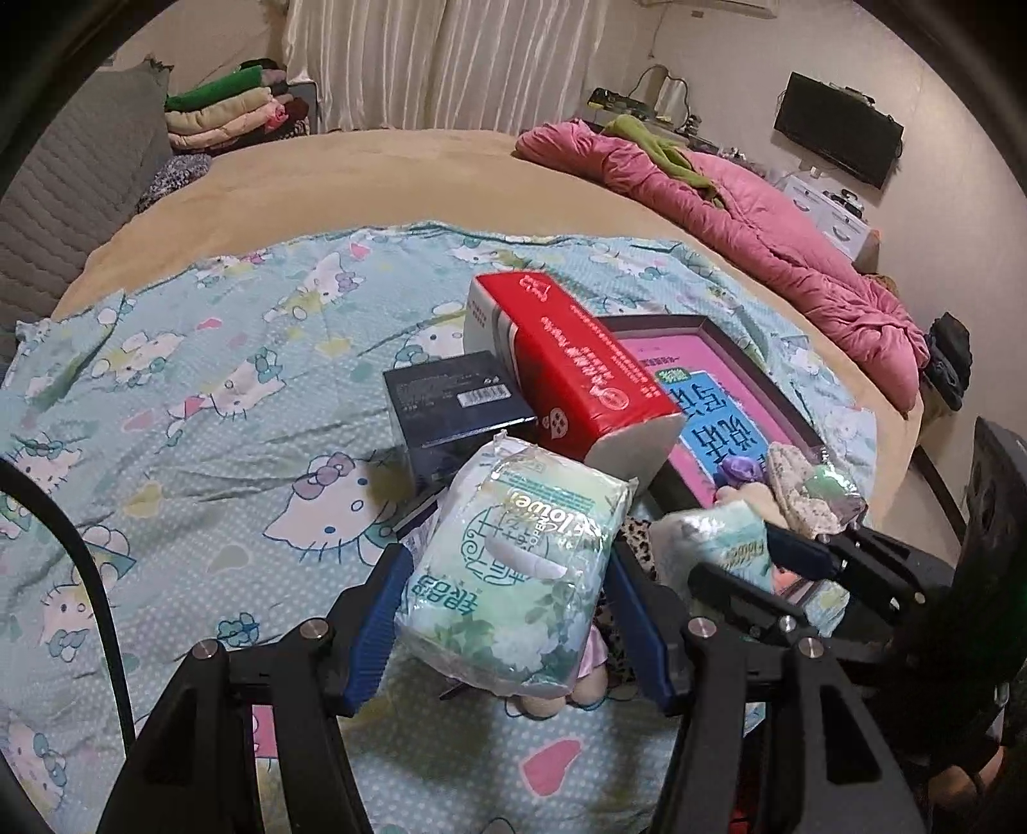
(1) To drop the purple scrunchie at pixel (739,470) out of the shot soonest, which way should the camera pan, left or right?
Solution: left
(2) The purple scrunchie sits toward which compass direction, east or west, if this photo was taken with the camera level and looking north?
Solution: east
